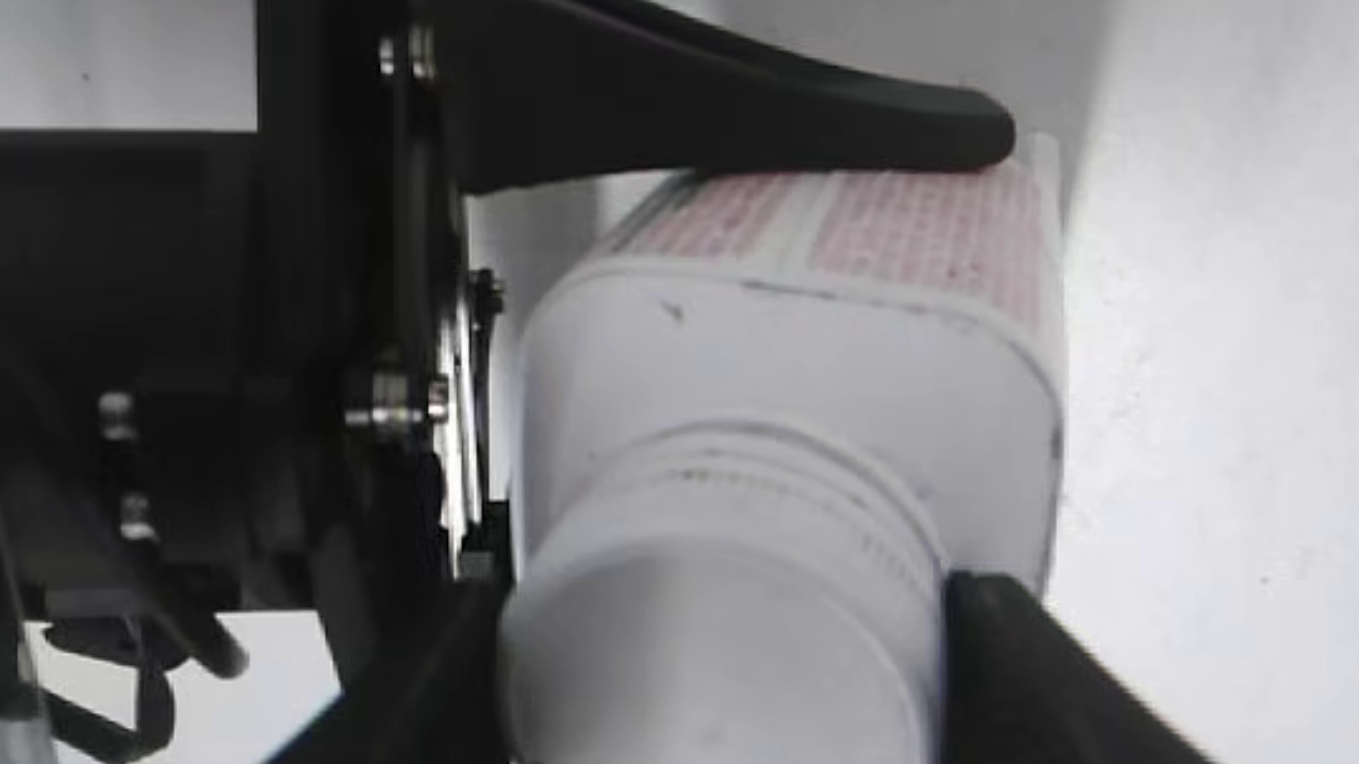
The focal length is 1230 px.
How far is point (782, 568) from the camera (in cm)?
9.5
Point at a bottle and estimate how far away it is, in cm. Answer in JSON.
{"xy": [790, 414], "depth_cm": 11.1}
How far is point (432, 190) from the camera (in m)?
0.14
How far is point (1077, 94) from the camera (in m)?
0.19
